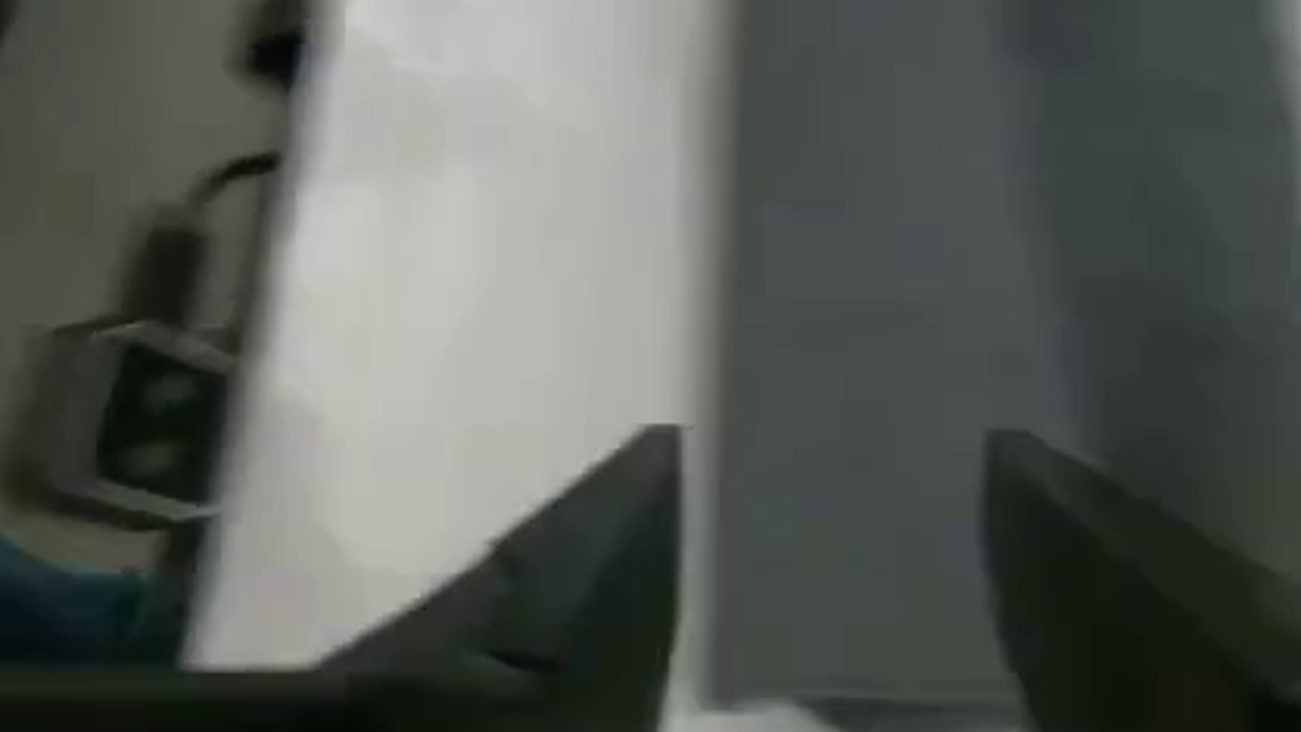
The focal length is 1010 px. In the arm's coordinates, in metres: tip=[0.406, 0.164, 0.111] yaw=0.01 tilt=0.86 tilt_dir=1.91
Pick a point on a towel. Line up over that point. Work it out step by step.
Towel: pixel (997, 194)
Spot straight below the gripper: (990, 601)
Offset right in the picture ≈ 0.012 m
Offset up in the picture ≈ 0.084 m
Picture right, in the arm's axes = (cos(yaw), sin(yaw)) = (cos(0.01), sin(0.01)) = (1.000, 0.010)
Picture up, in the arm's axes = (-sin(yaw), cos(yaw)) = (-0.010, 1.000)
Move = offset right × picture right + offset up × picture up = 0.012 × (1.000, 0.010) + 0.084 × (-0.010, 1.000) = (0.011, 0.084) m
Target = tip + move = (0.406, 0.164) + (0.011, 0.084) = (0.417, 0.248) m
Length of the move = √(0.011² + 0.084²) = 0.085 m
Lined up before moving (within 0.02 m)? 0.085 ≥ 0.02, so no
